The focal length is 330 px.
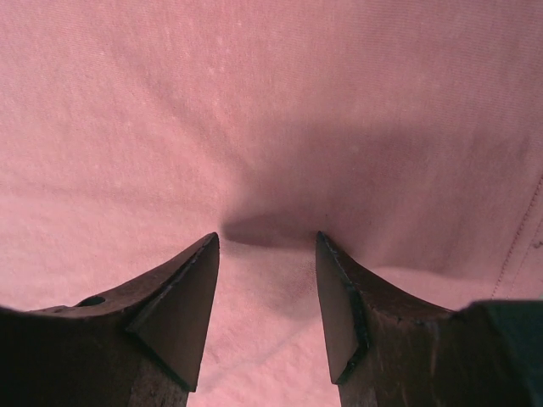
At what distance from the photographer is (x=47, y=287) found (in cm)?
20.5

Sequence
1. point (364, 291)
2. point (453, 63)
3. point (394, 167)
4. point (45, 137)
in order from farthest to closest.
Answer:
point (45, 137) > point (394, 167) > point (453, 63) > point (364, 291)

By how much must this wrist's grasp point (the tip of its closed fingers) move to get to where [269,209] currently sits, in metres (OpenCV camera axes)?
(0.001, -0.015, -0.003)

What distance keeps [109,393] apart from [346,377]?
5.5 centimetres

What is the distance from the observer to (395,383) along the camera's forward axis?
0.187ft

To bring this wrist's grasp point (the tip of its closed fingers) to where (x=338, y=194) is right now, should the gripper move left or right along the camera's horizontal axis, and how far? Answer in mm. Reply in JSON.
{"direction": "right", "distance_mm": 30}

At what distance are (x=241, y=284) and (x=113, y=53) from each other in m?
0.12

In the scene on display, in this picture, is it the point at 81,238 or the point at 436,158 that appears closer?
the point at 436,158

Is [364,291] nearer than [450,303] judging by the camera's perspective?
Yes

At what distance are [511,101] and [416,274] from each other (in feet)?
0.26

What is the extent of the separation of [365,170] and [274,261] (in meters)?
0.06

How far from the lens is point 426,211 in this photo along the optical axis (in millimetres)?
133

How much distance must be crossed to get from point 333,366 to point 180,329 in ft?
0.16

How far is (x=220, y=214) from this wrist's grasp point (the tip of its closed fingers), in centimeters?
2.5

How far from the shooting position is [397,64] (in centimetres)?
10.8

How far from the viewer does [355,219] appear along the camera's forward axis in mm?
141

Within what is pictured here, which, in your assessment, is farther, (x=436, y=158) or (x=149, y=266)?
(x=149, y=266)

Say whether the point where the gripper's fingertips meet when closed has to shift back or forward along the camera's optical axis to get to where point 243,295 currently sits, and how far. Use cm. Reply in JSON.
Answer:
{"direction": "forward", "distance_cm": 2.7}

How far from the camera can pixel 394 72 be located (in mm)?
110

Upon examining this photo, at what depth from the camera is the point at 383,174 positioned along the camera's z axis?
0.421 ft

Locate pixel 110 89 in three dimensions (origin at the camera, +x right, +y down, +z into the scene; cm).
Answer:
(-6.6, -4.5, 13.1)

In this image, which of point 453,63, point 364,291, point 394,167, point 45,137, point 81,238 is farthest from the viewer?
point 81,238

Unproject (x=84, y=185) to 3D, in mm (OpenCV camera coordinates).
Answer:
(-93, -8, 158)

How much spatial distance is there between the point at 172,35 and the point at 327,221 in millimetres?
93

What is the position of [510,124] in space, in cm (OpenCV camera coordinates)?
(7.8, -2.6, 11.1)

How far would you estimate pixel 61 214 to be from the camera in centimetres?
17.1

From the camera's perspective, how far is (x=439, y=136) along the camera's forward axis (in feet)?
0.39
